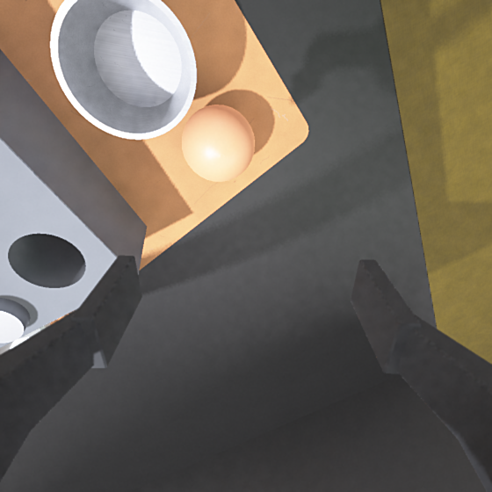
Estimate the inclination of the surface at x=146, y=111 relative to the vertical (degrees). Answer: 8°
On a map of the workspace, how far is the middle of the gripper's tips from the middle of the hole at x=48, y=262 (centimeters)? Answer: 13.4 cm
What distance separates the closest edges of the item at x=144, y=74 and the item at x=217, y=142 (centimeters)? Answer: 1.1 cm
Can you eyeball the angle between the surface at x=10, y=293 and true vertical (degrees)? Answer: 90°
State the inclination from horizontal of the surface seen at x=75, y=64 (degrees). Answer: 85°
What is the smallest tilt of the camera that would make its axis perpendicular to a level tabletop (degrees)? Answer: 36°
